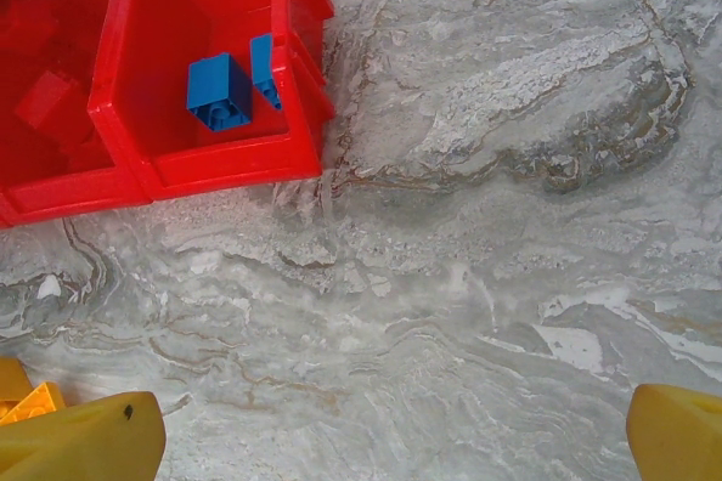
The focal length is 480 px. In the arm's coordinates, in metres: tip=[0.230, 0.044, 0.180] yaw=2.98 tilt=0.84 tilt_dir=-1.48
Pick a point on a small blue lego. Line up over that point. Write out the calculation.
Small blue lego: pixel (220, 85)
Going straight down, the gripper lands at: (483, 409)
Error right in the picture ≈ -0.152 m
Error up in the picture ≈ 0.207 m
Picture right, in the arm's axes = (cos(yaw), sin(yaw)) = (cos(2.98), sin(2.98)) = (-0.987, 0.161)
Picture up, in the arm's axes = (-sin(yaw), cos(yaw)) = (-0.161, -0.987)
Move = error right × picture right + error up × picture up = -0.152 × (-0.987, 0.161) + 0.207 × (-0.161, -0.987) = (0.117, -0.229) m
Target = tip + move = (0.230, 0.044) + (0.117, -0.229) = (0.347, -0.185) m
Distance to move = √(0.117² + (-0.229)²) = 0.257 m
Already lined up (within 0.02 m)? 0.257 ≥ 0.02, so no
